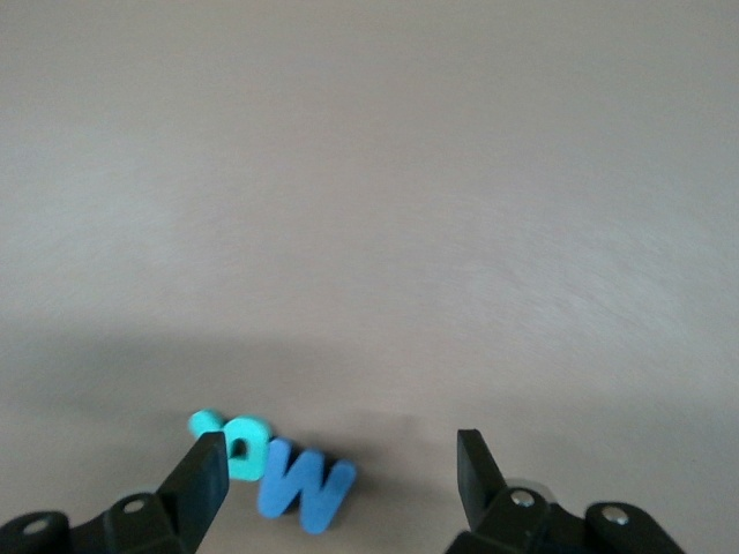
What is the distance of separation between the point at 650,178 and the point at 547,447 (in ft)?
0.441

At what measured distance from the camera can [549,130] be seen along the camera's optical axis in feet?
0.695

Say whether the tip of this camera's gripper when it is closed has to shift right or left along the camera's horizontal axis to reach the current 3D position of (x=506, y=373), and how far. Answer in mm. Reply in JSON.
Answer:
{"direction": "right", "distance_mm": 71}

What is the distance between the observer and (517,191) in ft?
0.686

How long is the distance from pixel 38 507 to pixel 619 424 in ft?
0.854

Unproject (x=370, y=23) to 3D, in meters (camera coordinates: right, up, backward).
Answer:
(-0.001, 0.125, -0.218)

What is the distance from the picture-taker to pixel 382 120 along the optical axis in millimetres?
213

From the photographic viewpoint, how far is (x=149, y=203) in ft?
0.686

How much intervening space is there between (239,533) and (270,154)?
0.172 m

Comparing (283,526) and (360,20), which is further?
(360,20)

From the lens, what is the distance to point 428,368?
20.1cm

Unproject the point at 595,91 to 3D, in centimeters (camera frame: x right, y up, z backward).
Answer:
(10.8, 9.1, -21.4)

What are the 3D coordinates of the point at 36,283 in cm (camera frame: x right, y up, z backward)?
(-15.6, -0.2, -20.6)

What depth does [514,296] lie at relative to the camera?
8.03 inches

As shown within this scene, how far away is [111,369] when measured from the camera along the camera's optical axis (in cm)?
20.2

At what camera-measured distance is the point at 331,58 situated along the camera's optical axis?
21.6 centimetres

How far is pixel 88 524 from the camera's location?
0.107 meters

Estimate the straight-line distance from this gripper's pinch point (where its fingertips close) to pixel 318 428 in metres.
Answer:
0.038

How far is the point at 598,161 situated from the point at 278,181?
0.152 meters

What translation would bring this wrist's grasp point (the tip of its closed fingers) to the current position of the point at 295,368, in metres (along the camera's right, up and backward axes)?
(-0.024, 0.019, -0.038)

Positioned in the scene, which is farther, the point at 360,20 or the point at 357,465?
the point at 360,20

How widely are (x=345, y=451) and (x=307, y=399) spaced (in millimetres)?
28

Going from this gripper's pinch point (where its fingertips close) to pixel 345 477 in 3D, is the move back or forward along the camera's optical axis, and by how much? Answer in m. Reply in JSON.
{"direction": "forward", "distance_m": 0.025}

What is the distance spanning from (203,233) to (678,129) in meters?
0.231
